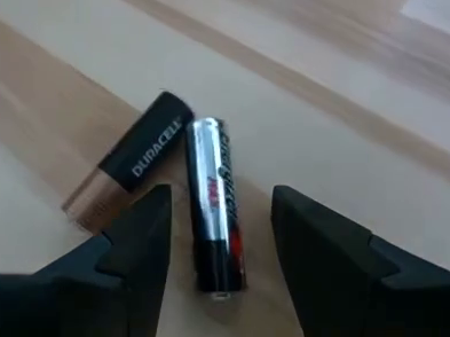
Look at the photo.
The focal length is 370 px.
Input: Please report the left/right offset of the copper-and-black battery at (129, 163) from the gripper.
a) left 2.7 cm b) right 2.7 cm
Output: a) left 2.7 cm
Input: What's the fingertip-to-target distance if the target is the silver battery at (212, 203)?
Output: 0.9 cm
